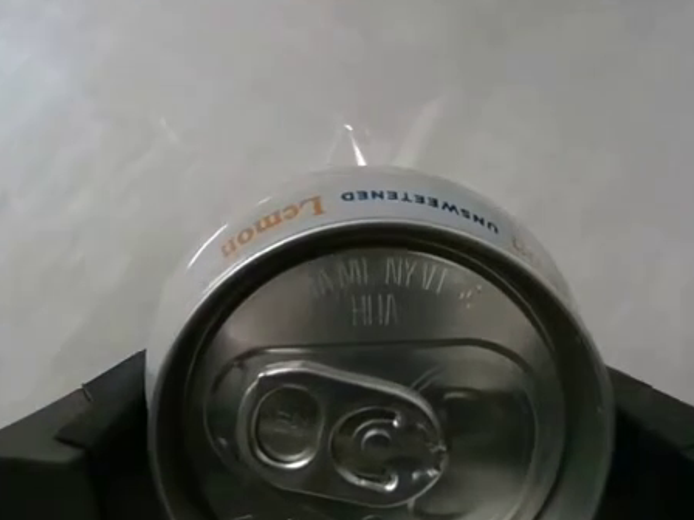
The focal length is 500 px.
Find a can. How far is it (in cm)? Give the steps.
Pixel: (378, 392)
Edge pixels: (147, 352), (597, 352)
Apparent span = 597 - 147 = 450 px
Physical span ≈ 6.4 cm
Depth = focal length × physical span / apparent span = 500 × 6.4 / 450 = 7.1 cm
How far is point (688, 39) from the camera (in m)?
0.219
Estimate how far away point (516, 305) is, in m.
0.070
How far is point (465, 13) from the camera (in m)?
0.209
